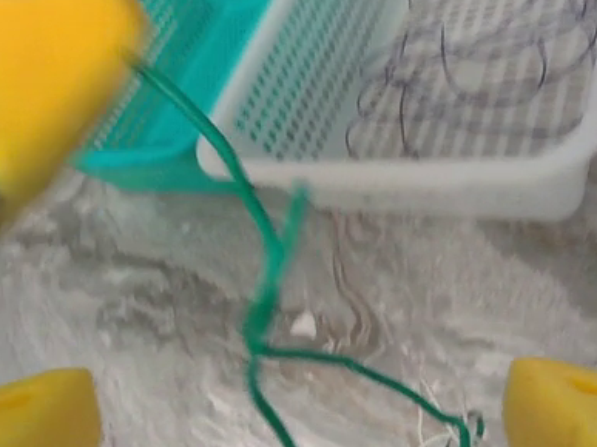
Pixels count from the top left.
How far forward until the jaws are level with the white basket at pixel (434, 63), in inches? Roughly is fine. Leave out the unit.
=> 16
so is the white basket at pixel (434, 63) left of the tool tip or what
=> no
